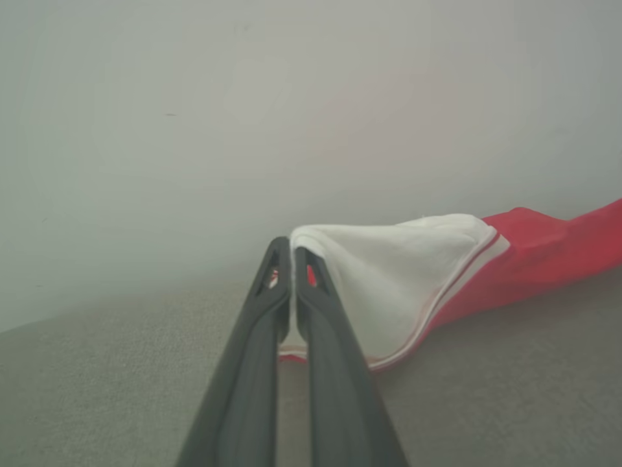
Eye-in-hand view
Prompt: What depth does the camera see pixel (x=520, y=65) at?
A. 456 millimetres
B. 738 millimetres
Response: A

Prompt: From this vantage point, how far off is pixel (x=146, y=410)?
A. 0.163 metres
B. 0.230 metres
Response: B

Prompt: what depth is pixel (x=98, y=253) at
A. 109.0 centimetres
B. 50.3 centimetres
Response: B

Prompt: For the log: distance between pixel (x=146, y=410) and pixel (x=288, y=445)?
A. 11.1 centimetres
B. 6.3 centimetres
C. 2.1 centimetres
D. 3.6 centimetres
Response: A

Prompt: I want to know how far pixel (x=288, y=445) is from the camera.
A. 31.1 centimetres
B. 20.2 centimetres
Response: B

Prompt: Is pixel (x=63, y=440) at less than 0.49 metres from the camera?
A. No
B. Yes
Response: B

